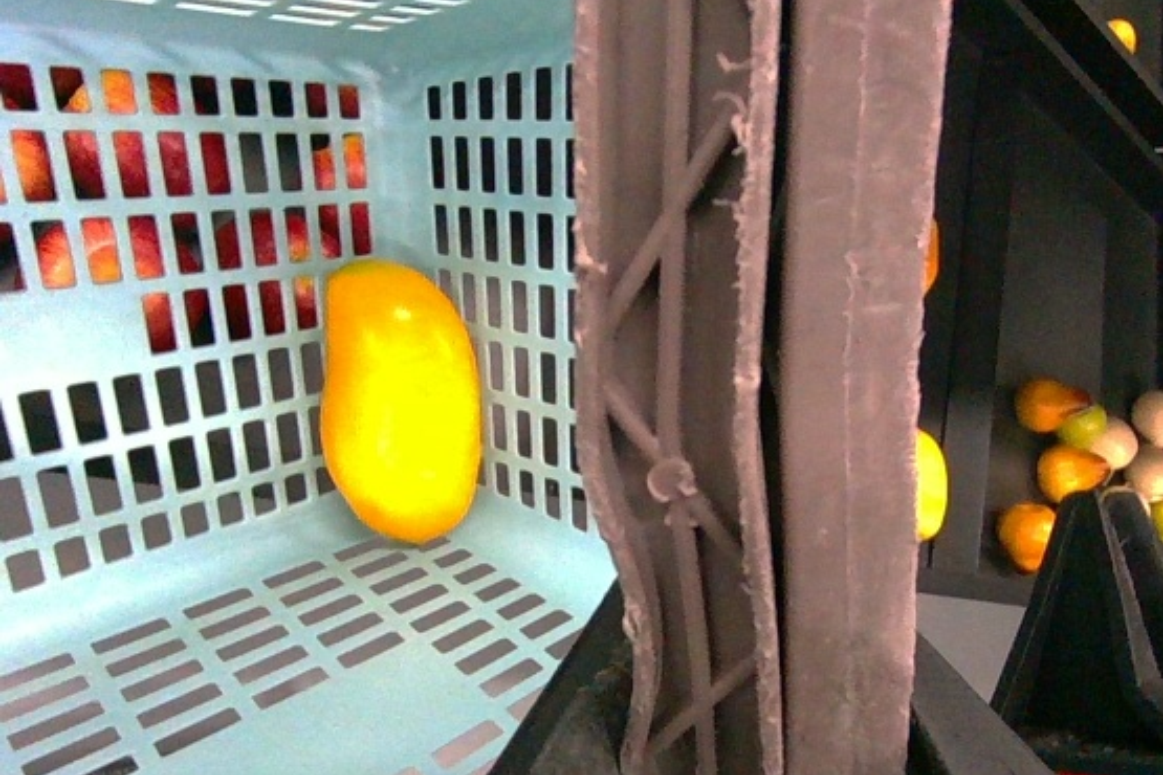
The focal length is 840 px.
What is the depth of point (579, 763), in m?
0.070
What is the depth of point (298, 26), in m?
0.286
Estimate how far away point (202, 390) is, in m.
0.311
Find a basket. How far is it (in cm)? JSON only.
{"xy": [126, 709], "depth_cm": 26.2}
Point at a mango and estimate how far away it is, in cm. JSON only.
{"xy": [401, 405], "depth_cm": 32.2}
